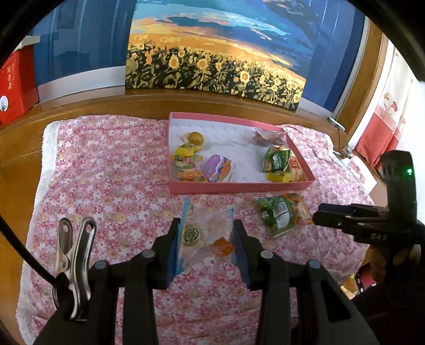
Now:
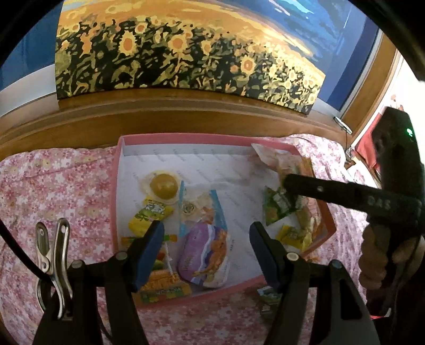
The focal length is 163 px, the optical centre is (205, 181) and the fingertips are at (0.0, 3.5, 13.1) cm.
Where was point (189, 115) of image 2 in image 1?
[210, 106]
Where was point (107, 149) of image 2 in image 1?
[160, 120]
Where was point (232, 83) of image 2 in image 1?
[235, 88]
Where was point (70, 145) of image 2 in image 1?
[135, 115]
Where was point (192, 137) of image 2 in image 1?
[212, 117]
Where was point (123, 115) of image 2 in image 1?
[170, 101]
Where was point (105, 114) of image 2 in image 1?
[161, 99]
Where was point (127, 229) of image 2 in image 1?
[175, 152]
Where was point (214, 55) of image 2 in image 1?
[223, 71]
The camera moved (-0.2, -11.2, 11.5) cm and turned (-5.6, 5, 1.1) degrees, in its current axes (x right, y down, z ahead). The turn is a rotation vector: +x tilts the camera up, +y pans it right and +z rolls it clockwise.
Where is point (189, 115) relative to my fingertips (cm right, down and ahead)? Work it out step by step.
Same point in image 1: (210, 106)
Lens distortion: too large to triangulate
Estimated depth ≈ 19.3 cm
Right of the camera ≈ -2.0 cm
Down from the camera ≈ -8.3 cm
Offset = (right, down, depth) - fingertips = (-2.0, -8.3, 19.3) - (0.0, 3.5, 13.1) = (-2.0, -11.8, 6.2) cm
If I closed now, would that point be between the fingertips? no
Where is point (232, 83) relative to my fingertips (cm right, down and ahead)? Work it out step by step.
Same point in image 1: (235, 88)
Lens distortion: too large to triangulate
Estimated depth ≈ 21.5 cm
Right of the camera ≈ 4.2 cm
Down from the camera ≈ -15.0 cm
Offset = (right, down, depth) - fingertips = (4.2, -15.0, 21.5) - (0.0, 3.5, 13.1) = (4.2, -18.5, 8.4) cm
If I closed now, would that point be between the fingertips? no
